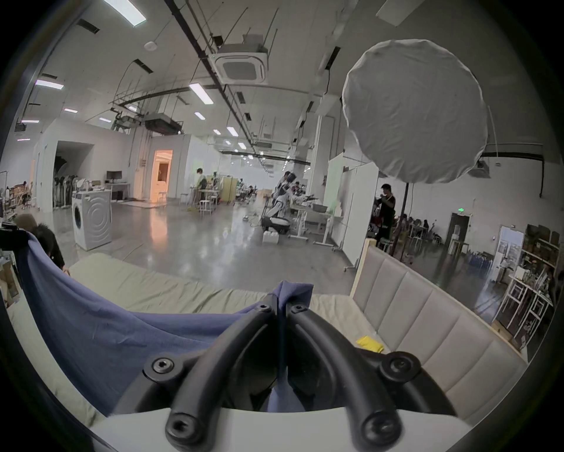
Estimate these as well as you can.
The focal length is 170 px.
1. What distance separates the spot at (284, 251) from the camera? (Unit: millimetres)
Around 3084 mm.
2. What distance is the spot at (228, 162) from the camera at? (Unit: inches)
262.1 in, roughly.
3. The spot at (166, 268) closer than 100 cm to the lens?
no
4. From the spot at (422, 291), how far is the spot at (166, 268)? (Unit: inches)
About 94.4 in apart.
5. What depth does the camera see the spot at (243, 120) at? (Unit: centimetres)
About 633.5 cm from the camera.
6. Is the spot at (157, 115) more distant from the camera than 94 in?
yes
